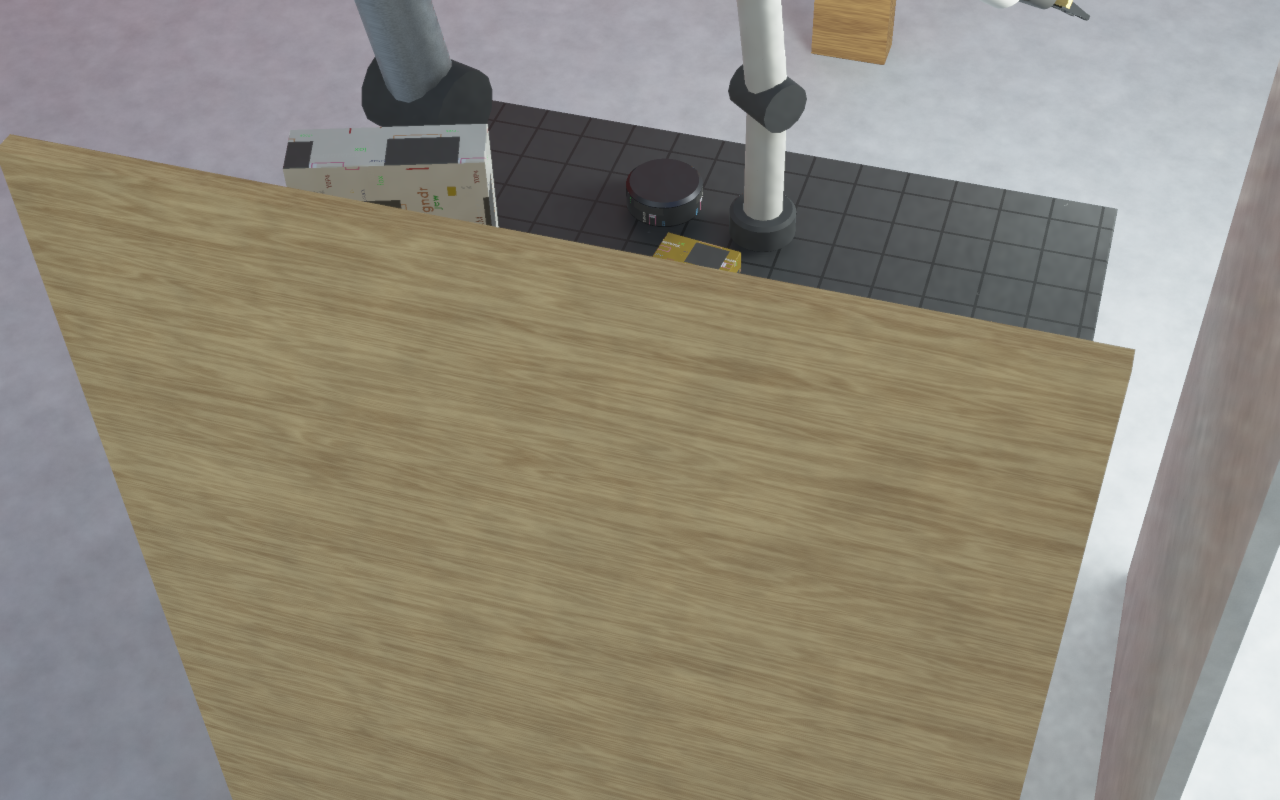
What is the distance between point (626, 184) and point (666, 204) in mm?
58

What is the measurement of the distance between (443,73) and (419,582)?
0.535 meters

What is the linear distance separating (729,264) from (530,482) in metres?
0.564

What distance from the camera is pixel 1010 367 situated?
1.072 m

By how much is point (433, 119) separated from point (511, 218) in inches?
9.18

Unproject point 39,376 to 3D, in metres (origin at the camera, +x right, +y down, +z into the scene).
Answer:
(-0.922, -0.036, 2.624)

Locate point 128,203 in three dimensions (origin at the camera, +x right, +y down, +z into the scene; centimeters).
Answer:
(-36.4, -14.0, 121.8)

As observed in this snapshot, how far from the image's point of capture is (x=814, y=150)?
2972mm

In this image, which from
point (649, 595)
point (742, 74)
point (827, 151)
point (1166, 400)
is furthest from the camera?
point (827, 151)

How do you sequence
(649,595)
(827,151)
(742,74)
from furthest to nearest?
(827,151) > (742,74) > (649,595)

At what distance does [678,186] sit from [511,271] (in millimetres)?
756

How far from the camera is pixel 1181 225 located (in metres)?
2.813

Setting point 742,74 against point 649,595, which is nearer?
point 649,595

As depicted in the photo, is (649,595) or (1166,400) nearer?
(649,595)

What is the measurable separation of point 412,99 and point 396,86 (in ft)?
0.067

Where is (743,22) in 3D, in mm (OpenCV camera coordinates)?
(100, -366, 1656)

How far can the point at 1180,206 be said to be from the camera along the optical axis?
9.339 ft

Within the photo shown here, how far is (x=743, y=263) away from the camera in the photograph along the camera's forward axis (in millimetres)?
1840

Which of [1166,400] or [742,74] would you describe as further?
[1166,400]

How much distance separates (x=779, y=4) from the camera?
164.6 centimetres

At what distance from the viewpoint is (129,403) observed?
1.391 meters

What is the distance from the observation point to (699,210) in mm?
1893

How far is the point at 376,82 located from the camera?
171.5cm
